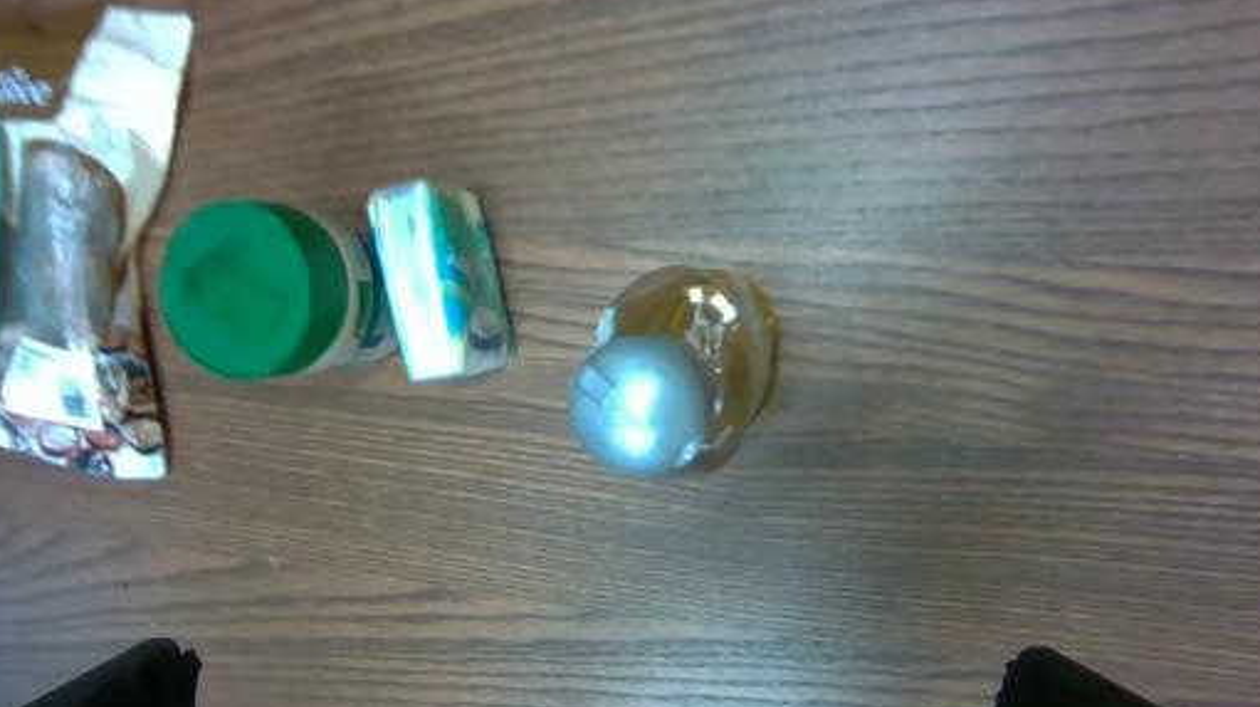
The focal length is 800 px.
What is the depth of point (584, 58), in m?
0.331
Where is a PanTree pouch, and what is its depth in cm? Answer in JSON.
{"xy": [67, 75], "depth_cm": 36.4}
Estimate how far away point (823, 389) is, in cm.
32.2
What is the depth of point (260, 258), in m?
0.286
